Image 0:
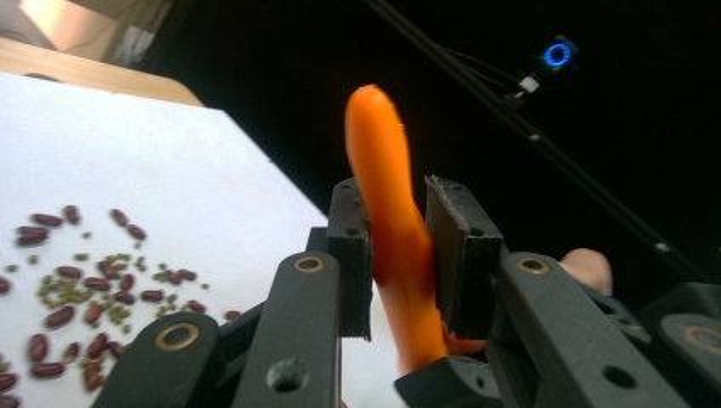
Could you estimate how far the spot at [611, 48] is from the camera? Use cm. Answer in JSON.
{"answer_cm": 99.0}
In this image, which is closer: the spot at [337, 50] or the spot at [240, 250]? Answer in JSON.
{"answer": "spot at [240, 250]"}
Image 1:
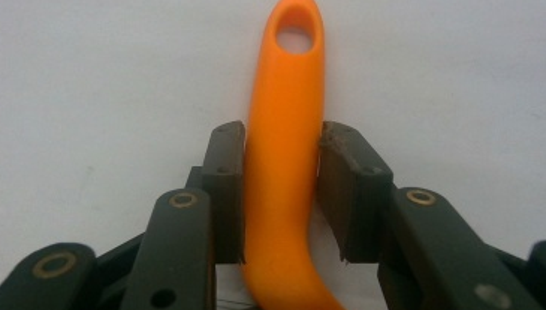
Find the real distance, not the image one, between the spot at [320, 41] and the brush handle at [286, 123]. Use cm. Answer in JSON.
{"answer_cm": 4.0}
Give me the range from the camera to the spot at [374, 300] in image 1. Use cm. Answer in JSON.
{"answer_cm": 9.8}
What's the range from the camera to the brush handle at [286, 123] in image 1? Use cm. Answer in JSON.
{"answer_cm": 9.7}
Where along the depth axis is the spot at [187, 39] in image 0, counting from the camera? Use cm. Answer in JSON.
{"answer_cm": 130.7}
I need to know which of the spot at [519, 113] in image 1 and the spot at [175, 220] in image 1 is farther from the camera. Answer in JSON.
{"answer": "spot at [519, 113] in image 1"}
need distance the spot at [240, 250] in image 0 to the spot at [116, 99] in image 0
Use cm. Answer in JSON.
{"answer_cm": 24.4}
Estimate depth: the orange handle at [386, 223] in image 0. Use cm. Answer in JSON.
{"answer_cm": 8.8}
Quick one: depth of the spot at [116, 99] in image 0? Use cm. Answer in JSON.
{"answer_cm": 43.2}
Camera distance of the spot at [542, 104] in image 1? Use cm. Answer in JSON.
{"answer_cm": 12.7}
